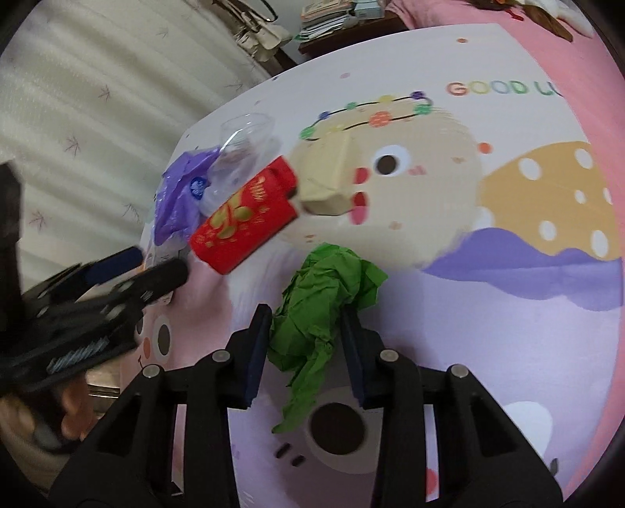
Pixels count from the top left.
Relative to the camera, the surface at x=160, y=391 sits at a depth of 5.4 centimetres.
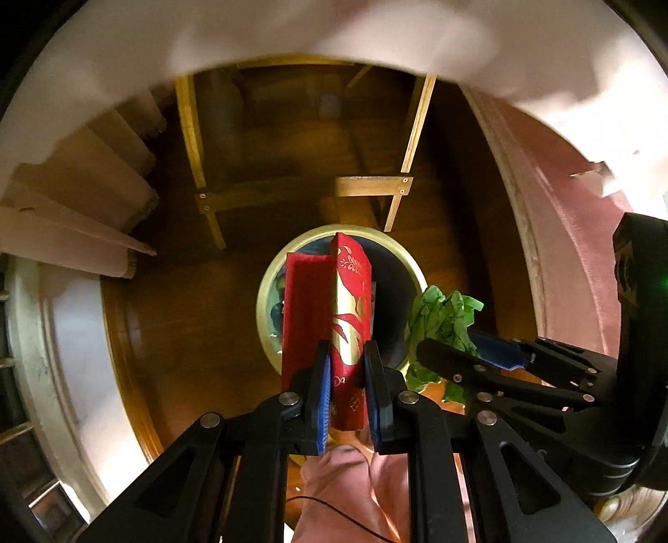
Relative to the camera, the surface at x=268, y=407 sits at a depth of 7.0 centimetres.
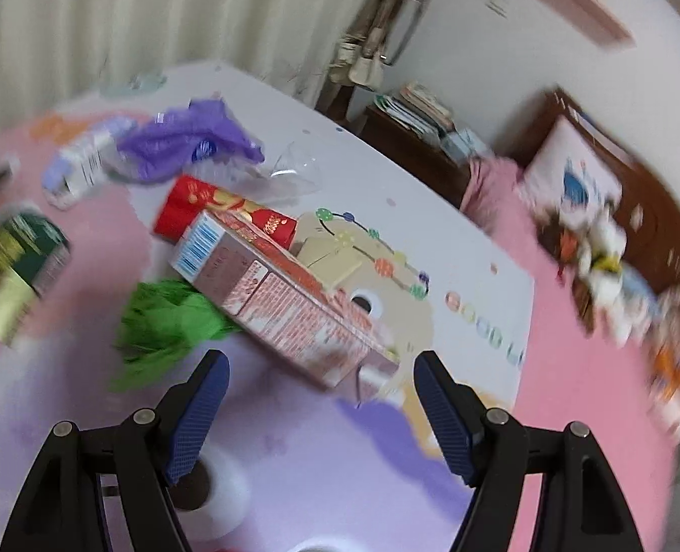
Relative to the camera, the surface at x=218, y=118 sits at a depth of 23.3 centimetres.
